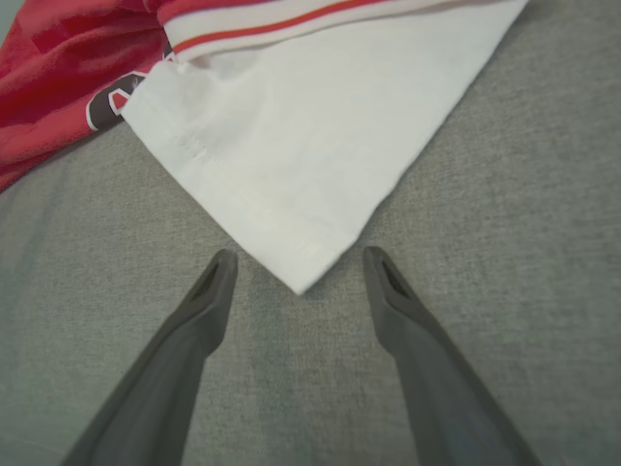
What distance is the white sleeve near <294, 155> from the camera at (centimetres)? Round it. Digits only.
12

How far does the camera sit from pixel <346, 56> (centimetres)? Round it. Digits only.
13

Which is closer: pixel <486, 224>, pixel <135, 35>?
pixel <486, 224>

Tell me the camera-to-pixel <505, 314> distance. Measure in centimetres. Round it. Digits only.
9

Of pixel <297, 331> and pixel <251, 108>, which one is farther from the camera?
pixel <251, 108>

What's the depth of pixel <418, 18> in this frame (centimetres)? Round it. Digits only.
12

